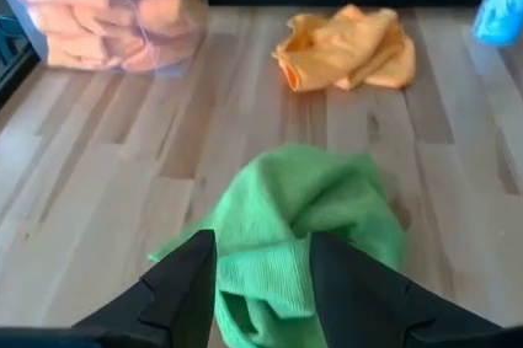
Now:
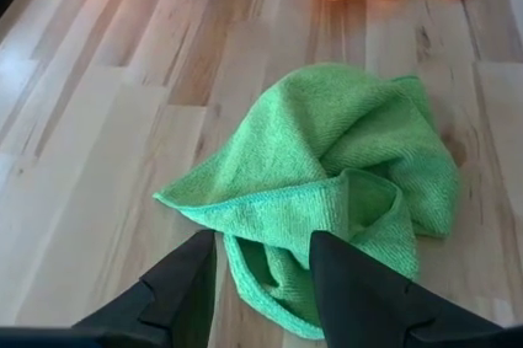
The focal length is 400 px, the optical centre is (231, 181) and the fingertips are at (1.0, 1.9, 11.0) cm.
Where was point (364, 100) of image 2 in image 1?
[327, 174]
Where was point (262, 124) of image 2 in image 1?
[242, 195]
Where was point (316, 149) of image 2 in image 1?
[287, 216]
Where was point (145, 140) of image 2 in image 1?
[140, 208]
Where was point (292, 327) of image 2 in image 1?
out of view
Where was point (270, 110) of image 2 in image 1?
[248, 183]
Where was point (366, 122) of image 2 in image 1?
[328, 193]
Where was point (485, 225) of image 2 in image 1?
[429, 278]
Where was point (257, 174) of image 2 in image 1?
[238, 236]
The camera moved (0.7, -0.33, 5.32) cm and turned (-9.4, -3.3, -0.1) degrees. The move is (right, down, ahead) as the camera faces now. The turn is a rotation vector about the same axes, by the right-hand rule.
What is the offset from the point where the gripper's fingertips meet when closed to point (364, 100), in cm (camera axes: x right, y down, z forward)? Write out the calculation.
In image 1: (327, 174)
Lens distortion: small, but the parallax is too slight for a reliable depth
Estimated depth ≈ 27.6 cm
Right of the camera ≈ 9.3 cm
Down from the camera ≈ -5.7 cm
From the fingertips = (right, down, depth) - fingertips = (9.3, -5.7, 27.6) - (1.0, 1.9, 11.0) = (8.3, -7.6, 16.6) cm
If I closed now, would that point be between the fingertips? no
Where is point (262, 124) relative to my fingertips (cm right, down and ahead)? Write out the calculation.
In image 1: (242, 195)
Lens distortion: small
Without the rotation = (242, 195) rotated by (9.4, 3.3, 0.1) degrees = (265, 129)
Parallax in y = 129 - 124 = 5 px, too small to triangulate
Estimated depth ≈ 28.5 cm
Right of the camera = (x - centre x) * depth / focal length = (262 - 231) * 28.5 / 400 = 2.2 cm
Down from the camera = (y - centre y) * depth / focal length = (124 - 181) * 28.5 / 400 = -4.1 cm
From the fingertips = (right, down, depth) - fingertips = (2.2, -4.1, 28.5) - (1.0, 1.9, 11.0) = (1.2, -6.0, 17.5) cm
If I closed now, would that point be between the fingertips? no
